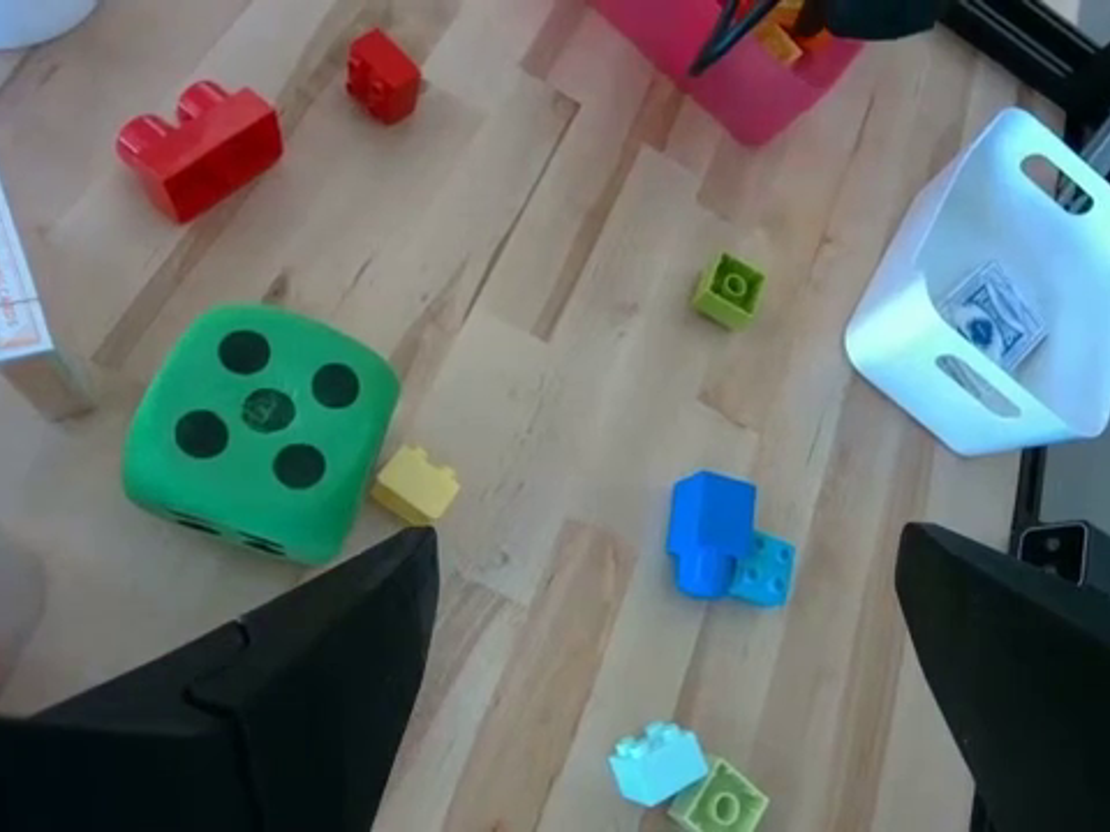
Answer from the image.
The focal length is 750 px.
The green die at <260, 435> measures 7.8 cm across.
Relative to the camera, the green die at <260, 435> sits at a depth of 25.9 cm.
